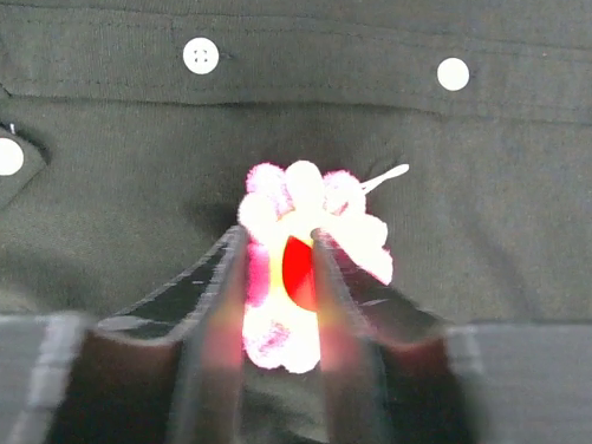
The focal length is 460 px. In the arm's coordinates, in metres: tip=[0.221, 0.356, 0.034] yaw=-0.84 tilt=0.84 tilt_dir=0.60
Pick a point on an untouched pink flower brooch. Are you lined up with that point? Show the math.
Untouched pink flower brooch: pixel (292, 201)
Spot straight below the gripper: (279, 238)
Offset right in the image ≈ 0.004 m
Offset up in the image ≈ 0.011 m
Image right, in the arm's axes = (cos(yaw), sin(yaw)) = (cos(-0.84), sin(-0.84)) = (0.667, -0.745)
Image up, in the arm's axes = (-sin(yaw), cos(yaw)) = (0.745, 0.667)
Move = offset right * image right + offset up * image up = 0.004 * (0.667, -0.745) + 0.011 * (0.745, 0.667) = (0.011, 0.004) m
Target = tip + move = (0.221, 0.356) + (0.011, 0.004) = (0.232, 0.360) m
Distance to move = sqrt(0.011^2 + 0.004^2) = 0.012 m
Lined up (within 0.02 m)? 0.012 < 0.02, so yes
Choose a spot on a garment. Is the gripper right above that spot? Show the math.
Garment: pixel (337, 6)
Spot straight below the gripper: (279, 238)
Offset right in the image ≈ 0.023 m
Offset up in the image ≈ 0.078 m
Image right, in the arm's axes = (cos(yaw), sin(yaw)) = (cos(-0.84), sin(-0.84)) = (0.667, -0.745)
Image up, in the arm's axes = (-sin(yaw), cos(yaw)) = (0.745, 0.667)
Move = offset right * image right + offset up * image up = 0.023 * (0.667, -0.745) + 0.078 * (0.745, 0.667) = (0.073, 0.035) m
Target = tip + move = (0.221, 0.356) + (0.073, 0.035) = (0.294, 0.391) m
Distance to move = sqrt(0.073^2 + 0.035^2) = 0.081 m
Lined up (within 0.02 m)? 0.081 >= 0.02, so no
